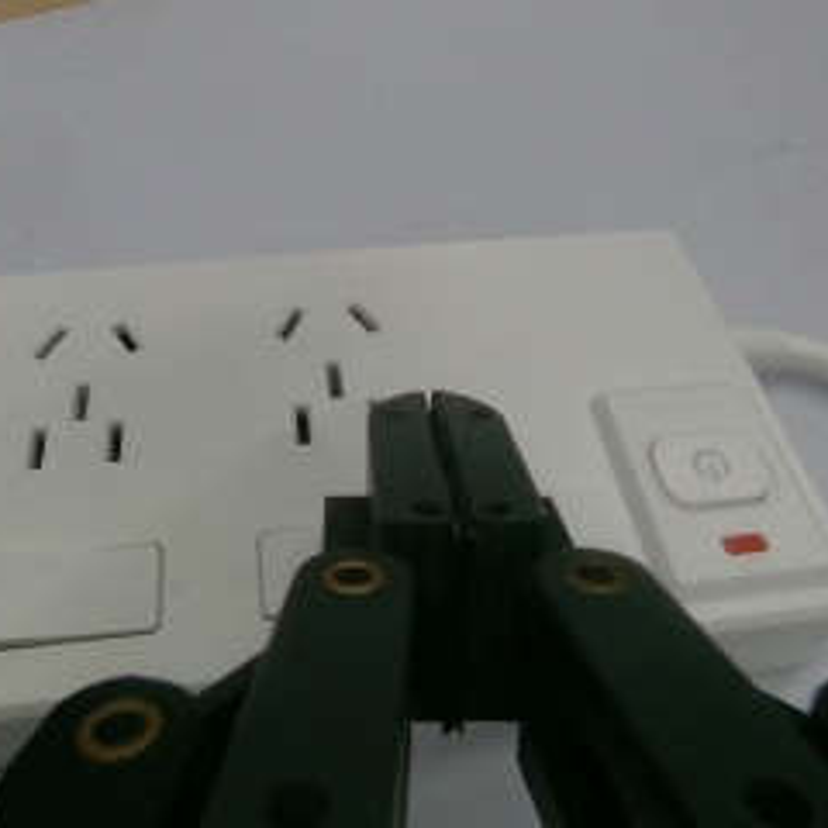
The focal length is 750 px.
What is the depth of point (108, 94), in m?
0.231
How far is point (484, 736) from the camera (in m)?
0.100
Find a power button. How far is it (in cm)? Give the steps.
Location: (708, 467)
Edge pixels: (657, 469), (767, 469)
Apparent size = 767 − 657 = 110 px
Real size ≈ 1.8 cm
Depth = focal length × real size ÷ apparent size = 750 × 1.8 ÷ 110 = 12.3 cm
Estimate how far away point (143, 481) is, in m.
0.120
